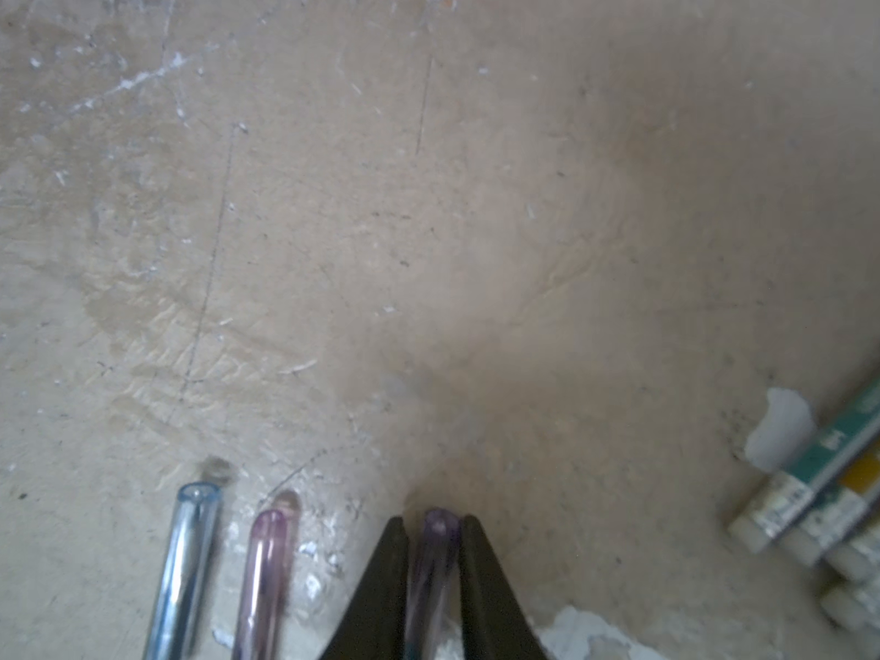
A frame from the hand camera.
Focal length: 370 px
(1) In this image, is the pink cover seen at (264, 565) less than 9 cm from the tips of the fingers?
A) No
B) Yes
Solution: B) Yes
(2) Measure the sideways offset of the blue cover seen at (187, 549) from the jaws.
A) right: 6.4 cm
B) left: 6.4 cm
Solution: B) left: 6.4 cm
